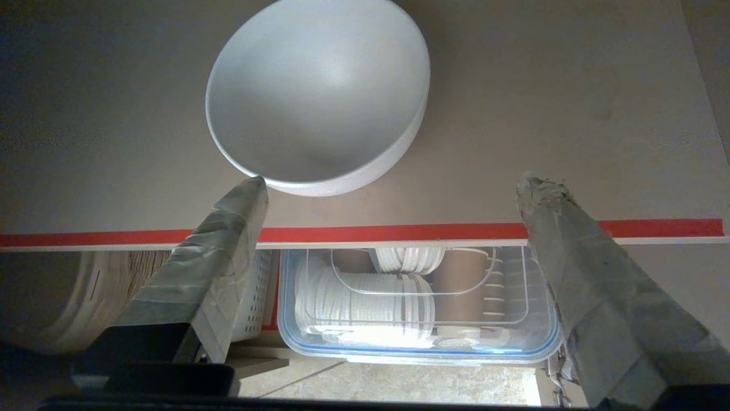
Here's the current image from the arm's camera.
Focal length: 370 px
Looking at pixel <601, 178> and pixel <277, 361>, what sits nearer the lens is pixel <601, 178>.
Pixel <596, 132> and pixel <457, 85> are 0.086 metres apart.
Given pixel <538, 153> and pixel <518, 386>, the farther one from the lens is pixel <518, 386>.
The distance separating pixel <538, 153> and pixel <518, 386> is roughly 0.536 metres.
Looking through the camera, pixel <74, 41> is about 0.308 metres away.
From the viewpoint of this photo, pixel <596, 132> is 0.209 metres away.
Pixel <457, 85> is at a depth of 0.233 metres.
